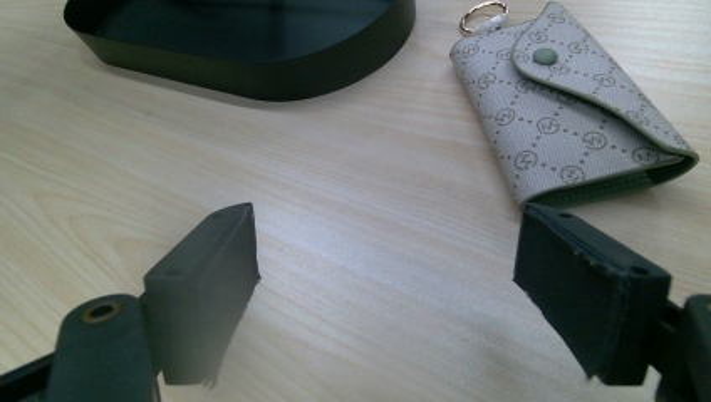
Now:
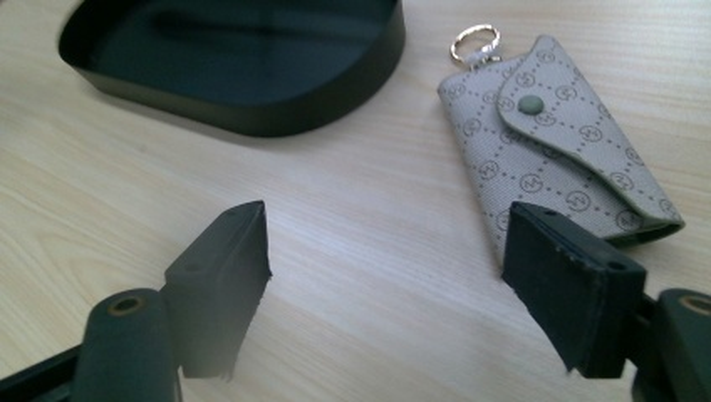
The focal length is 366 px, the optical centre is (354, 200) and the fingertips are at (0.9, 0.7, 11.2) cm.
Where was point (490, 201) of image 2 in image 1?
[507, 144]
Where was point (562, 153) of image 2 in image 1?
[578, 96]
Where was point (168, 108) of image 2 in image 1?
[176, 74]
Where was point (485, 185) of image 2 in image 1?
[502, 130]
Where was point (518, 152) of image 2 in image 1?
[534, 99]
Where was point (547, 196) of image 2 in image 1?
[564, 137]
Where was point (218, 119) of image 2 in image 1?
[227, 83]
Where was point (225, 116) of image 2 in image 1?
[233, 78]
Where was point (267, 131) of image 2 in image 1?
[278, 93]
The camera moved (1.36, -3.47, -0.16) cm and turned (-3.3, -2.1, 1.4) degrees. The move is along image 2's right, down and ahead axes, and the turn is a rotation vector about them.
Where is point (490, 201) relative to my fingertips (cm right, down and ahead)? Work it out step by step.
Same point in image 1: (507, 144)
Lens distortion: small
Corrected for the turn = (507, 144) rotated by (3.3, 2.1, -1.4) degrees = (523, 117)
Disparity in y = 117 - 201 = -84 px
Pixels from centre = 117 - 200 = -83 px
Depth = (focal length * move down - pixels from centre * move ahead) / disparity = (366 * (-3.47) - (-83) * (-0.16)) / (-84) = (-1270.02 - 13.28) / (-84) = -1283.3 / (-84) = 15.3 cm
Right of the camera = (x - centre x) * depth / focal length = (490 - 354) * 15.3 / 366 = 5.7 cm
Down from the camera = (y - centre y) * depth / focal length = (201 - 200) * 15.3 / 366 = 0.0 cm
From the fingertips = (right, down, depth) - fingertips = (5.7, 0.0, 15.3) - (0.9, 0.7, 11.2) = (4.8, -0.7, 4.1) cm
If I closed now, would that point be between the fingertips? no
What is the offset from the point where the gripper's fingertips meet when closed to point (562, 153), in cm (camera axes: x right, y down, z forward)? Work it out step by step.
Same point in image 1: (578, 96)
Lens distortion: small
Corrected for the turn = (578, 96) rotated by (3.3, 2.1, -1.4) degrees = (598, 64)
Disparity in y = 64 - 153 = -89 px
Pixels from centre = 64 - 200 = -136 px
Depth = (focal length * move down - pixels from centre * move ahead) / disparity = (366 * (-3.47) - (-136) * (-0.16)) / (-89) = (-1270.02 - 21.76) / (-89) = -1291.78 / (-89) = 14.5 cm
Right of the camera = (x - centre x) * depth / focal length = (562 - 354) * 14.5 / 366 = 8.2 cm
Down from the camera = (y - centre y) * depth / focal length = (153 - 200) * 14.5 / 366 = -1.9 cm
From the fingertips = (right, down, depth) - fingertips = (8.2, -1.9, 14.5) - (0.9, 0.7, 11.2) = (7.3, -2.6, 3.3) cm
If I closed now, would that point be between the fingertips? no
